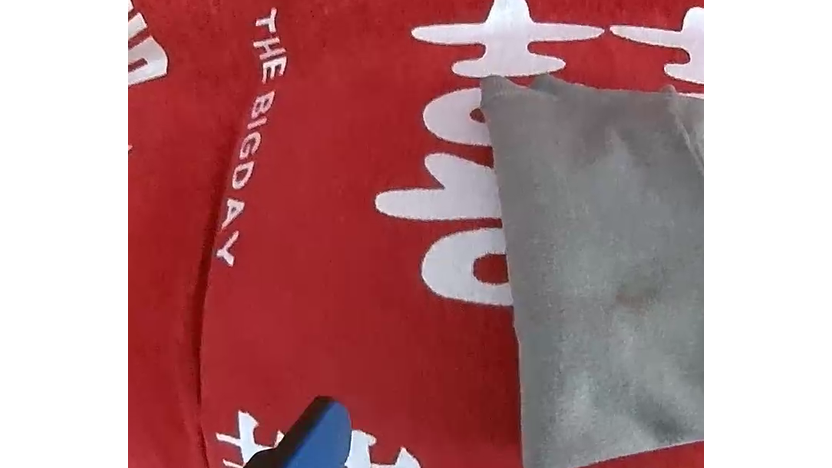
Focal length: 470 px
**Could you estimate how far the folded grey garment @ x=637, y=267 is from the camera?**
10.6 inches, roughly.

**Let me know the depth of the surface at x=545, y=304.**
The depth is 10.9 inches.

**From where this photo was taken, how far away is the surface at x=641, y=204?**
Looks like 11.1 inches.

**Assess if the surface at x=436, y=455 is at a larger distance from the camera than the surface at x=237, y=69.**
No

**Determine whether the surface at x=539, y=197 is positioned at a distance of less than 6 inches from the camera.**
No

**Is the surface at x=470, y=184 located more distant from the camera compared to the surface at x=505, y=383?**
Yes

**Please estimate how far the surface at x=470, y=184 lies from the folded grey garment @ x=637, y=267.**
Best guess: 6.0 inches.

